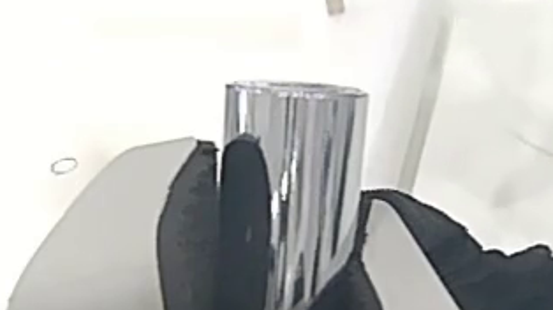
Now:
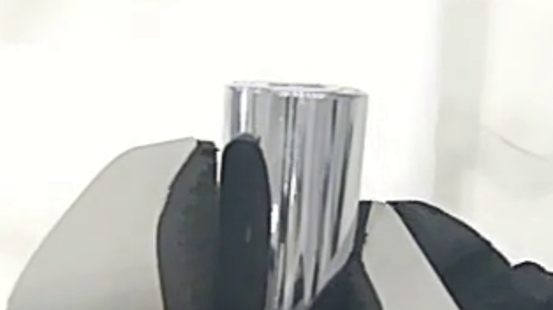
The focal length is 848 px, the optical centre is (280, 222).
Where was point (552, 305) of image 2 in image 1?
out of view
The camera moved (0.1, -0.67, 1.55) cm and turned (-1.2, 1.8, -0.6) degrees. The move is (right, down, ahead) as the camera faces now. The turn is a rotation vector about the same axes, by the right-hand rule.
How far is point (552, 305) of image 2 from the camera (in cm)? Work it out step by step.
Match in image 1: out of view, so can't triangulate
Estimated depth ≈ 24.9 cm
